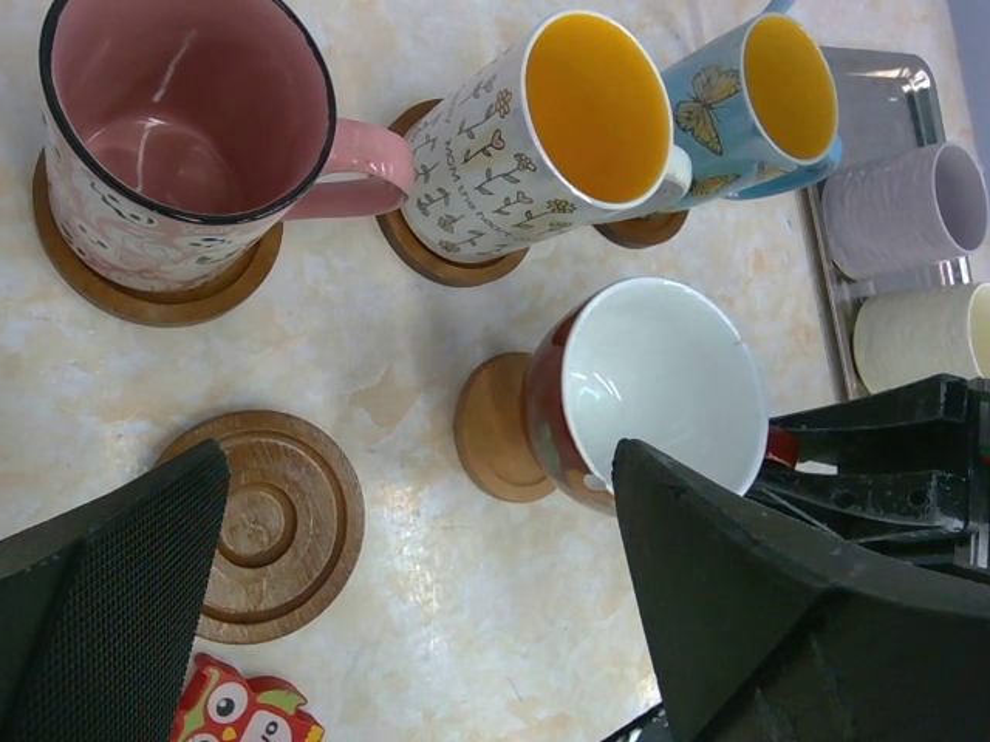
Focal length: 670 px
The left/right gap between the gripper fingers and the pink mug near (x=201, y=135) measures 10 cm left.
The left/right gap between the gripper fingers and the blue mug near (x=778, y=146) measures 19 cm right.
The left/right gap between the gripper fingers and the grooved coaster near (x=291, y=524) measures 6 cm left.
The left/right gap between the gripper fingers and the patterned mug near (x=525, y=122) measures 4 cm right.
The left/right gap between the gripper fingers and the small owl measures 8 cm left.
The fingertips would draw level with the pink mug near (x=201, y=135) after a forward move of 20 cm.
